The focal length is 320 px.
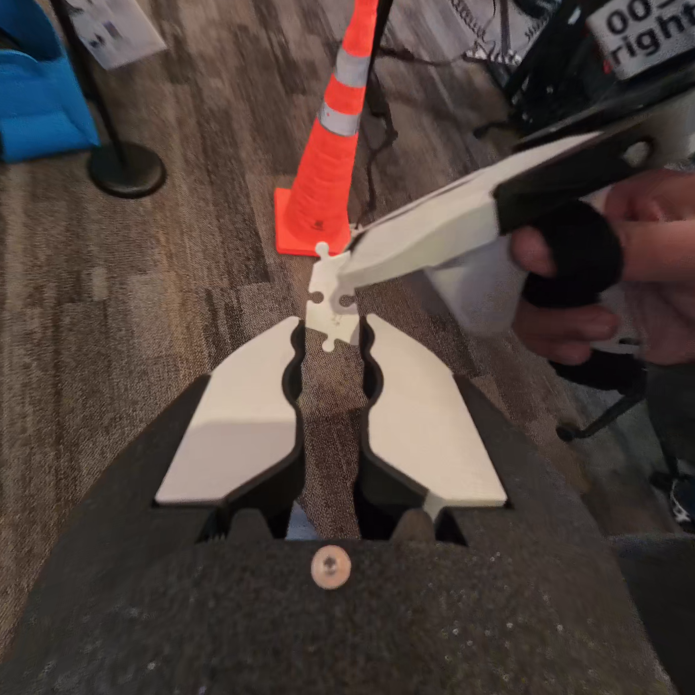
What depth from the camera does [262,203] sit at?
124.7 centimetres

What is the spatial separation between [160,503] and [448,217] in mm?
114

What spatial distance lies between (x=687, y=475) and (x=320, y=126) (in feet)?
5.621

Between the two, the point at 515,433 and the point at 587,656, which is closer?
the point at 587,656

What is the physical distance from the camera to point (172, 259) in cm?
106.0

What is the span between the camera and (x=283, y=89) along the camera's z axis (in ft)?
4.944

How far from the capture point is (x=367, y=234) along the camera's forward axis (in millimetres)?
128

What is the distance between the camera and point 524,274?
0.421ft

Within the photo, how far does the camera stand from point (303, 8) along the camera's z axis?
70.43 inches

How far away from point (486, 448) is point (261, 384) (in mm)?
59

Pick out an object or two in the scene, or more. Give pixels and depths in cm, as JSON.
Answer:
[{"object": "orange traffic cone", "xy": [326, 168], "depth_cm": 96.9}, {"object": "carpet", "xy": [98, 333], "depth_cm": 91.7}]

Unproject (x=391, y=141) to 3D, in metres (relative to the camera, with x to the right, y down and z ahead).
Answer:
(0.216, -1.030, 1.603)

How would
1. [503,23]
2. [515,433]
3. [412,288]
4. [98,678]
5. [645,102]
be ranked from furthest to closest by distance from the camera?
[503,23]
[412,288]
[645,102]
[515,433]
[98,678]

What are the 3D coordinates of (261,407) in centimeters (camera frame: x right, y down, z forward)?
(-2.2, 1.5, 8.2)

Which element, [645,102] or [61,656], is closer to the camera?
[61,656]

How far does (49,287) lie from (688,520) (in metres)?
2.279

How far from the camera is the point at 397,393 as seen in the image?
88mm

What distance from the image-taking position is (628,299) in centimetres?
15.1
